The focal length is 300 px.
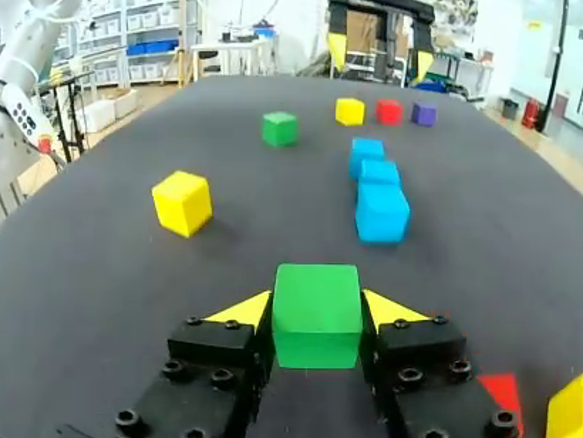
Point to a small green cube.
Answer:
(317,313)

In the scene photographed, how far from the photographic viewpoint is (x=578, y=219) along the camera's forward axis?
0.226m

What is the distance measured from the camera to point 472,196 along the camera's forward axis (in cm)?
26.1

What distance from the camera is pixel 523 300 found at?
0.507 ft

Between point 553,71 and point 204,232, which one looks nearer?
point 204,232

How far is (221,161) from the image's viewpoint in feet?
0.993

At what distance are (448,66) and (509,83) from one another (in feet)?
4.713

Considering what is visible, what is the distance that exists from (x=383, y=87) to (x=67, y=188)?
673 mm

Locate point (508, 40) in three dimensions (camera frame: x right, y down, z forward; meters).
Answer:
(3.490, -2.854, 3.289)

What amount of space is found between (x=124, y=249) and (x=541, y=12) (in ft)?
18.032

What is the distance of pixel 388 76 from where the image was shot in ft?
7.835

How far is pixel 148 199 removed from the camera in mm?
240

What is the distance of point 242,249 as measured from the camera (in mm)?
200

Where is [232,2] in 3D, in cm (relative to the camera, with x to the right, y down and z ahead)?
(-94.9, -304.3, 342.7)

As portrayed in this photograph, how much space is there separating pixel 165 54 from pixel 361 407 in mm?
4857

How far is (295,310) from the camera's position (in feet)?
0.312

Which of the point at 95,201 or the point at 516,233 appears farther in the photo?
the point at 95,201
